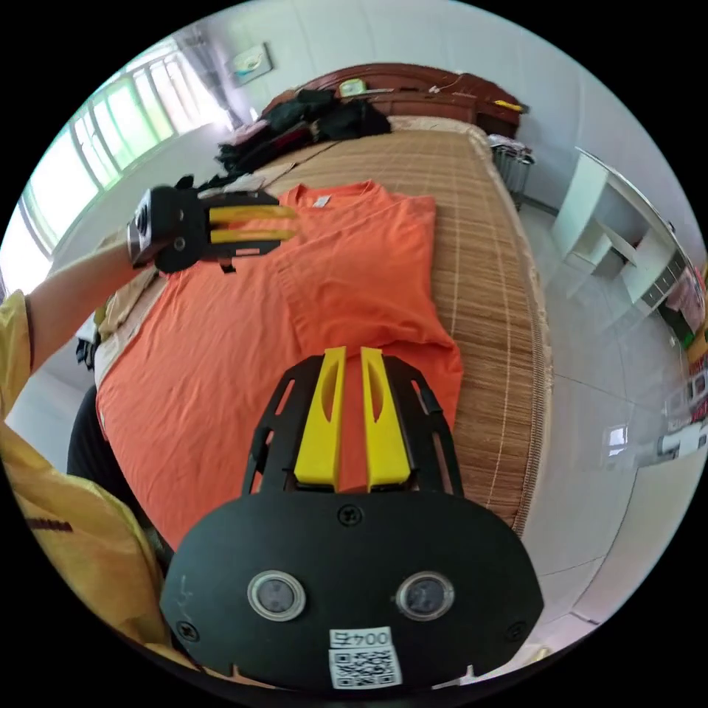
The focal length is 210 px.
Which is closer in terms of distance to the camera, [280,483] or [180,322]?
[280,483]

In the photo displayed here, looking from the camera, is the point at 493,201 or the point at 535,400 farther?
the point at 493,201

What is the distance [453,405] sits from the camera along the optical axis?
0.181 metres

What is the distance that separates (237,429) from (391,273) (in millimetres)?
273

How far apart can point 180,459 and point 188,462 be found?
0.054ft

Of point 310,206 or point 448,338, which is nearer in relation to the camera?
point 448,338

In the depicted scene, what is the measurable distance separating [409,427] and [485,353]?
181 mm

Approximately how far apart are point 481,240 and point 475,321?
0.183 meters

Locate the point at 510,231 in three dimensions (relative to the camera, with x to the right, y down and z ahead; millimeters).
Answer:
(298, -241, 277)

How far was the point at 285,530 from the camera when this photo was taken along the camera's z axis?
0.131 ft

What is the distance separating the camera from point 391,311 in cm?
22.5

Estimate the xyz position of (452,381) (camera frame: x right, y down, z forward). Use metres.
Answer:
(0.098, 0.022, 0.190)

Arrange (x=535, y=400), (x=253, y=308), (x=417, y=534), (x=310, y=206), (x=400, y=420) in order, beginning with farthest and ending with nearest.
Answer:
(x=310, y=206), (x=253, y=308), (x=535, y=400), (x=400, y=420), (x=417, y=534)

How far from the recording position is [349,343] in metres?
0.223

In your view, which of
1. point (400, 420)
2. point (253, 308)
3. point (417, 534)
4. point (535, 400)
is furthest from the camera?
point (253, 308)

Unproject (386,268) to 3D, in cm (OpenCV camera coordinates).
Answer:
(4.6, -12.3, 26.4)

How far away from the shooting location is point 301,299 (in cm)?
27.4

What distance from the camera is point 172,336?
311 mm

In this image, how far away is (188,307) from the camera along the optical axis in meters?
0.336

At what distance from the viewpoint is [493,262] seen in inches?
9.95

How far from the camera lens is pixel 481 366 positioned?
197 mm

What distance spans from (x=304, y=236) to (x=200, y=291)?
9.58 inches

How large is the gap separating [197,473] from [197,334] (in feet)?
0.746
